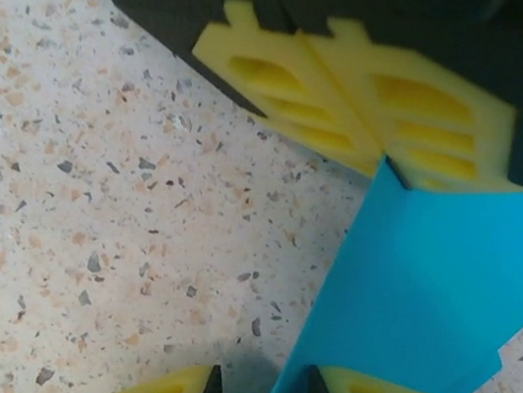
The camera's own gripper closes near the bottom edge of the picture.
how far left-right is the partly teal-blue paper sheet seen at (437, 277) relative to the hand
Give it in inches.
1.6 in to the right, roughly.
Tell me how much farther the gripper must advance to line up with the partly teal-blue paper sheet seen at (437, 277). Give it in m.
Approximately 0.026 m.
